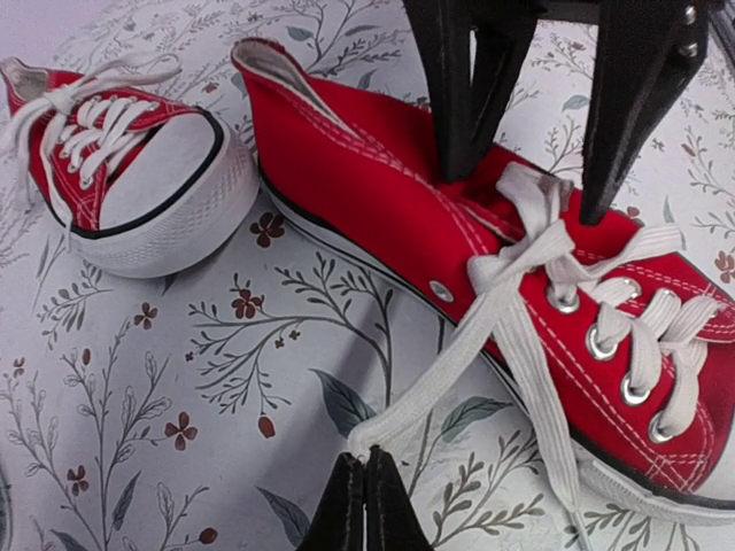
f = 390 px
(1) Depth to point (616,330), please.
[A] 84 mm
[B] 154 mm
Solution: [A]
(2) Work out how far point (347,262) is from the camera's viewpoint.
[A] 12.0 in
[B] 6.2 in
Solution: [B]
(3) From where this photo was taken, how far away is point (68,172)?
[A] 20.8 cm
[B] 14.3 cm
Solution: [B]
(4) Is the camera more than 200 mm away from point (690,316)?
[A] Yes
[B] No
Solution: [B]
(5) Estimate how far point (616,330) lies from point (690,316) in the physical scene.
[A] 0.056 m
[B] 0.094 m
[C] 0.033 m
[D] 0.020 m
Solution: [C]
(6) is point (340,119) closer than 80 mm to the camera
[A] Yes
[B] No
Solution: [B]
